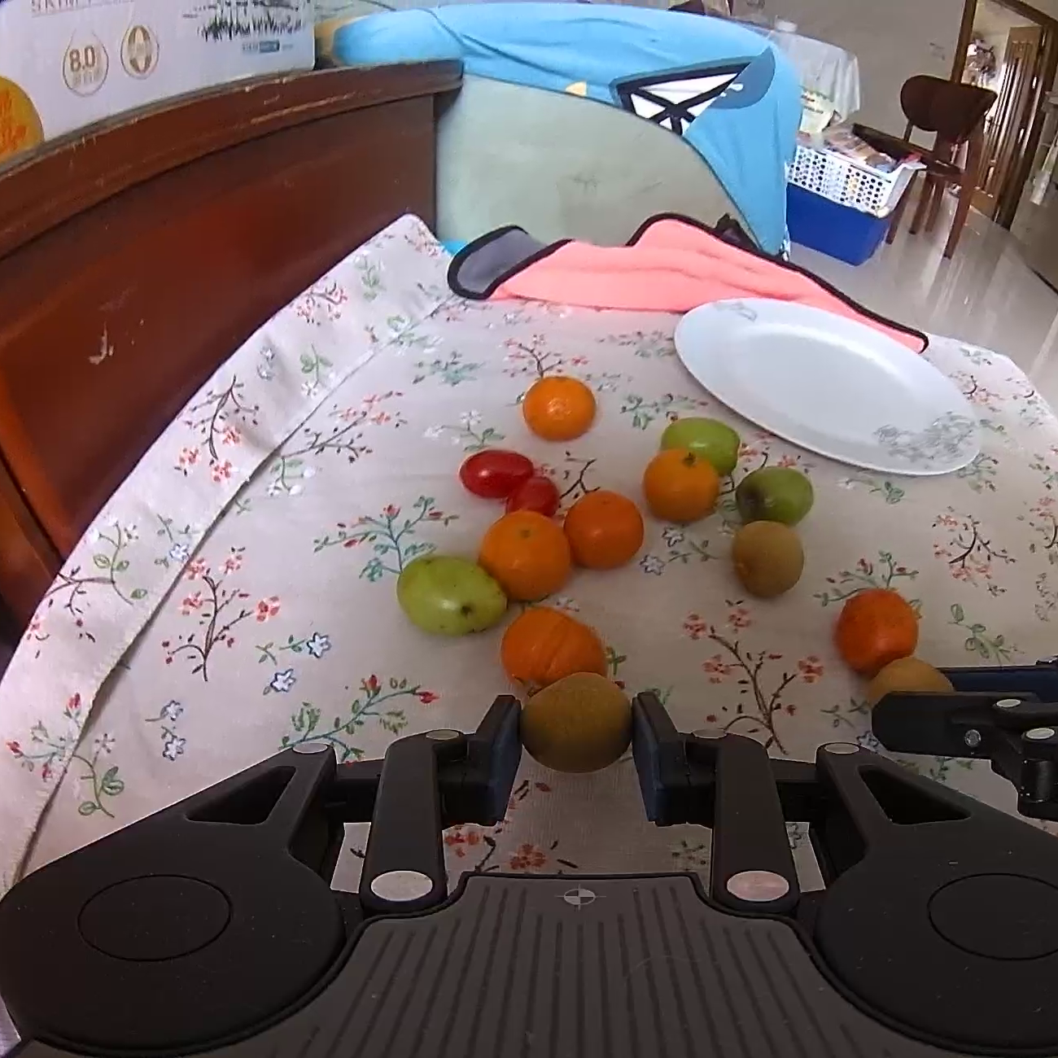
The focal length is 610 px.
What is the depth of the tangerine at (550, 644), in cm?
18.7
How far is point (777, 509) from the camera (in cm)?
24.1
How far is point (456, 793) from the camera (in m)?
0.099
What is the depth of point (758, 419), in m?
0.293
